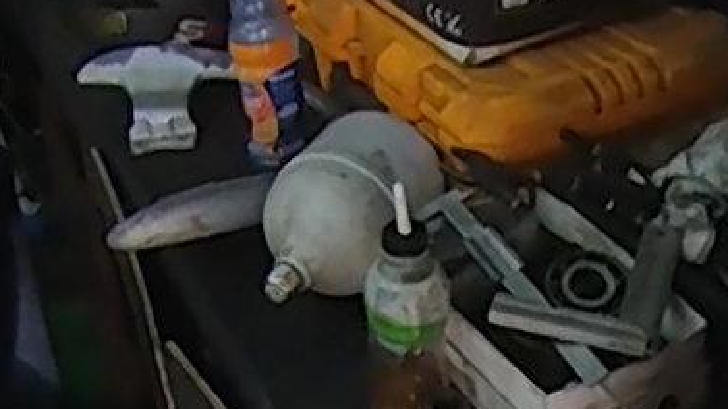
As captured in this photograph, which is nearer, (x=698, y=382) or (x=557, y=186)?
(x=698, y=382)

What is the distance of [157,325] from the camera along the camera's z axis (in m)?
0.972

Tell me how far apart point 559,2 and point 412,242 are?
355mm

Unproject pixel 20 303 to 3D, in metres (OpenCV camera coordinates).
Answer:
(-0.536, 0.155, 1.731)

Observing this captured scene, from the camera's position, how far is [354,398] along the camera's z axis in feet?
2.674

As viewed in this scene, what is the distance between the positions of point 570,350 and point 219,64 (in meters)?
0.653

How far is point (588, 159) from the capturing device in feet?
2.957

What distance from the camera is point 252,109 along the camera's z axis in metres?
1.059

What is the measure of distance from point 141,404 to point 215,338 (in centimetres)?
85.9

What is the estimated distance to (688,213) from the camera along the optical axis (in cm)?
82.1

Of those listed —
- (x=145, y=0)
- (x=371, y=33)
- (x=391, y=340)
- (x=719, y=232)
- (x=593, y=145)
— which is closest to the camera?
(x=391, y=340)

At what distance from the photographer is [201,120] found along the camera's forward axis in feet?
3.842

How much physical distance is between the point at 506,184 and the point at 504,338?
0.699 ft

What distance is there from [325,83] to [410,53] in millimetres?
182

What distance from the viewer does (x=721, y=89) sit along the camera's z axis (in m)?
0.996

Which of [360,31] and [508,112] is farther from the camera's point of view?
[360,31]

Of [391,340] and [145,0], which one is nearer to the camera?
[391,340]

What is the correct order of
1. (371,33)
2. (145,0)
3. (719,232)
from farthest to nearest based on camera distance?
1. (145,0)
2. (371,33)
3. (719,232)

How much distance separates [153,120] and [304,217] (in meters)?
0.375

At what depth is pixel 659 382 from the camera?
74.4 cm

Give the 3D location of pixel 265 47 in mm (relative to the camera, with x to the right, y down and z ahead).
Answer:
(-93, -149, 1050)

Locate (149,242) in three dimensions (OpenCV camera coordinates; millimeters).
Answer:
(-181, 32, 937)

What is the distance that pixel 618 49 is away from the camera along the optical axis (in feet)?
3.229
